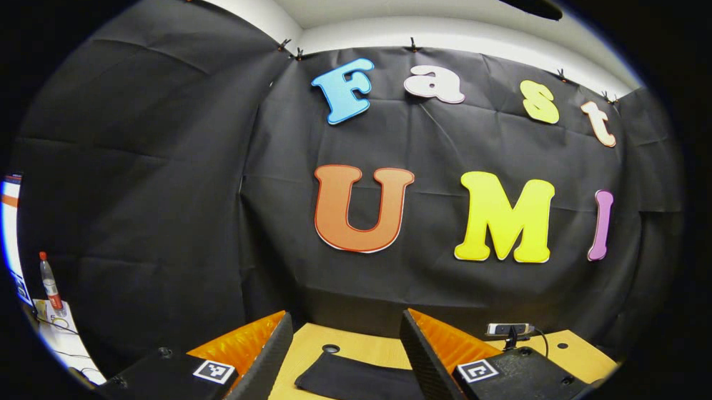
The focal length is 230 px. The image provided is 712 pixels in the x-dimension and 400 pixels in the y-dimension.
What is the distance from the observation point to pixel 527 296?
0.51 metres

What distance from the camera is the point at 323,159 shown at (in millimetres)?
735

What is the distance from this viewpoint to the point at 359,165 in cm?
70.8

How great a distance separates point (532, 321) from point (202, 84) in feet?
4.64

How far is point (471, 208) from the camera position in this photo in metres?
0.62

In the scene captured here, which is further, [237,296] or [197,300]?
[237,296]

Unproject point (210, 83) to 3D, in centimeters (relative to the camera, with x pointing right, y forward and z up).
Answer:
(-46.7, 54.8, 45.3)

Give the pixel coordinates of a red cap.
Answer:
(43, 256)

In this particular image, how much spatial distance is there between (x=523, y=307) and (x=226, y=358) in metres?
0.81

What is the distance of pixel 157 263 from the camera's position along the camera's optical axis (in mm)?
415

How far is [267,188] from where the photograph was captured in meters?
0.71

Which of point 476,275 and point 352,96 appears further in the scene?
point 352,96

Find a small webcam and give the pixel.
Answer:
(510, 329)

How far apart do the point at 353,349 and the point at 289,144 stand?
0.78m

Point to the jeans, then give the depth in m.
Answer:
(359, 383), 0.348 m

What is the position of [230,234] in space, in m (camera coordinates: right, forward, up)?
(-0.406, 0.652, -0.119)

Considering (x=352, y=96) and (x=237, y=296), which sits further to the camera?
(x=352, y=96)

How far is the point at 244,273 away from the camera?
67.2cm

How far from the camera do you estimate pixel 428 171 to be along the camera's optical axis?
0.66m

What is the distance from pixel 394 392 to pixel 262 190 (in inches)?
29.67
